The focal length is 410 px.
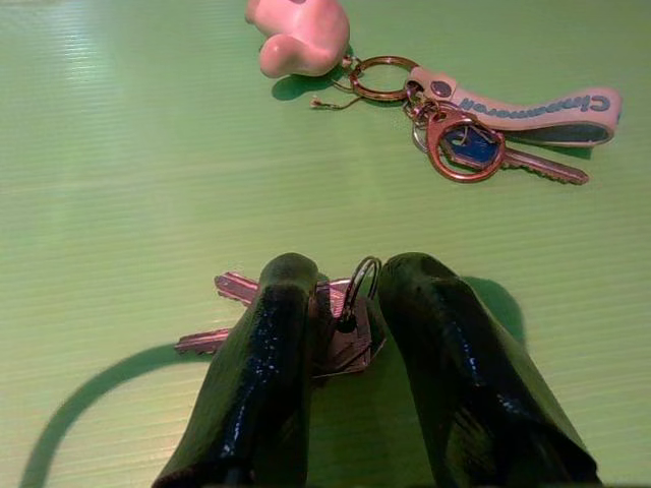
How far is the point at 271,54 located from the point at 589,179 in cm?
11.0

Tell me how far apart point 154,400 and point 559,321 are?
0.11m

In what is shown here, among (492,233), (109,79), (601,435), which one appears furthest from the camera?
(109,79)

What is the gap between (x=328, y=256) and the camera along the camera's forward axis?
0.385 ft

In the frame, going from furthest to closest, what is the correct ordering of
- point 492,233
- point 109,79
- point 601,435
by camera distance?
point 109,79
point 492,233
point 601,435

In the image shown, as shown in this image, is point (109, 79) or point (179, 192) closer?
point (179, 192)

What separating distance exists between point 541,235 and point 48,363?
0.14m

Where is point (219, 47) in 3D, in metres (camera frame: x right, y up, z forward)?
(-0.042, 0.078, 0.163)

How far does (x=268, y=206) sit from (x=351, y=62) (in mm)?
67

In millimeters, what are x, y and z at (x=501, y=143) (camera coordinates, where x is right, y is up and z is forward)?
(57, 32, 132)

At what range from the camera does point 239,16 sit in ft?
0.56

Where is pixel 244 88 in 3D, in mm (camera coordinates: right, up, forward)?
(-30, 57, 152)

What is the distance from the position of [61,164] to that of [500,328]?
0.465 ft

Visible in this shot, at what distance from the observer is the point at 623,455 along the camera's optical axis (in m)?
0.10

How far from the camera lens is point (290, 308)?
0.08m

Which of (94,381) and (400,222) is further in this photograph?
(400,222)

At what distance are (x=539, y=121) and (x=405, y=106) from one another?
44 mm

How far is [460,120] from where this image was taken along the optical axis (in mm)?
135

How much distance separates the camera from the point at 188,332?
0.11 metres

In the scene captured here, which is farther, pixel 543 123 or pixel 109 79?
pixel 109 79

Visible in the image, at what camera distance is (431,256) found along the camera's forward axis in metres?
0.12

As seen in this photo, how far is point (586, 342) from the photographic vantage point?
109 mm

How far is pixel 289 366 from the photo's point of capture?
6.4cm
